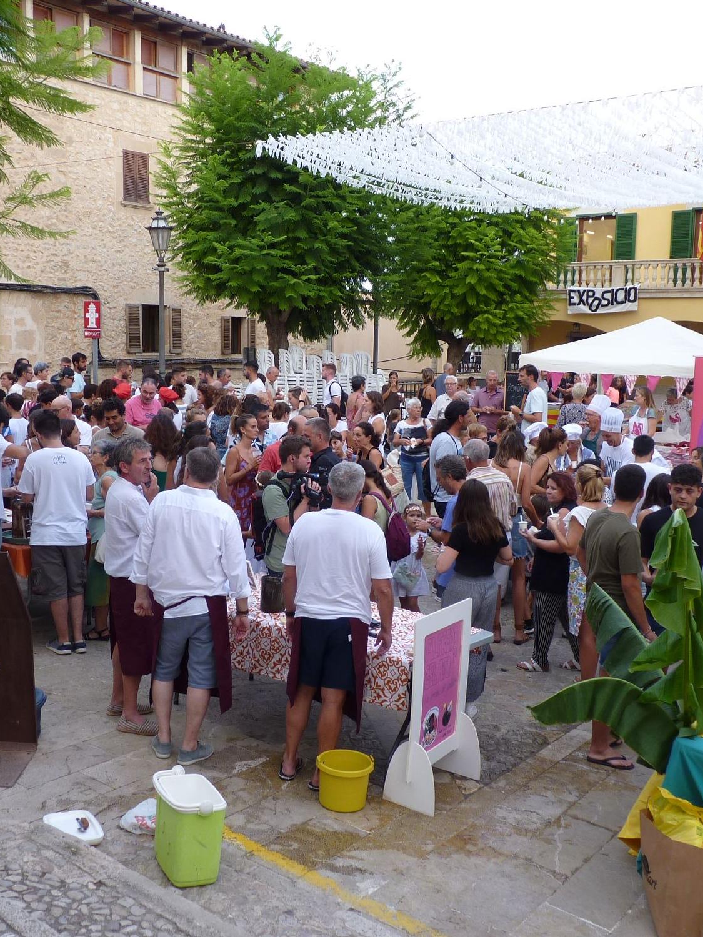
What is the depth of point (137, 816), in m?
4.715
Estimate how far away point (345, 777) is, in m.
5.016
